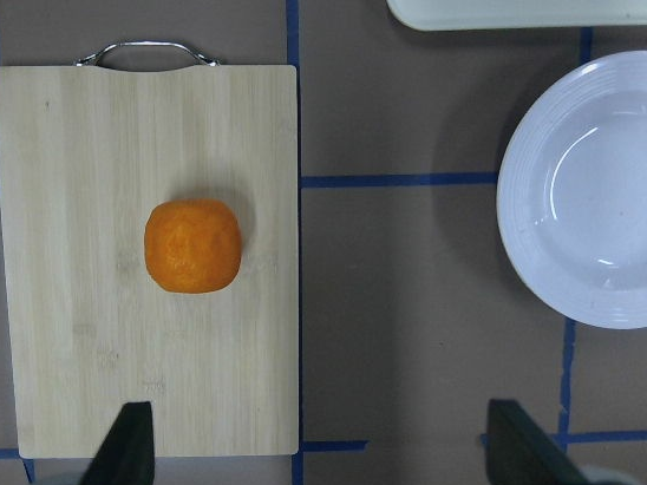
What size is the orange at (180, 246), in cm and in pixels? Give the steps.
Physical span ≈ 6.5 cm
Opposite edges: (144, 246), (241, 246)
Span in pixels = 241 − 144 = 97 px
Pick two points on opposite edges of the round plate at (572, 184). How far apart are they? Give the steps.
Physical span ≈ 18.1 cm
Opposite edges: (572, 72), (572, 318)
Span in pixels = 318 − 72 = 246 px
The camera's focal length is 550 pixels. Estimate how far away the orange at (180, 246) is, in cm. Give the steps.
Depth = focal length × physical span ÷ span in pixels = 550 × 6.5 ÷ 97 = 36.9 cm
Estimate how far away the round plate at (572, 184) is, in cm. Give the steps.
Depth = focal length × physical span ÷ span in pixels = 550 × 18.1 ÷ 246 = 40.5 cm
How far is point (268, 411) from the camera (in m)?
0.43
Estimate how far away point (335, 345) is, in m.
0.44
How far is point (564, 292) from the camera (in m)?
0.41
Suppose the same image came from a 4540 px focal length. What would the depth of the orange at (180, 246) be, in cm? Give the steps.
Depth = focal length × physical span ÷ span in pixels = 4540 × 6.5 ÷ 97 = 304.2 cm
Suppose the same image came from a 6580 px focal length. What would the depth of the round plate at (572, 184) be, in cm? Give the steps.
Depth = focal length × physical span ÷ span in pixels = 6580 × 18.1 ÷ 246 = 484.1 cm
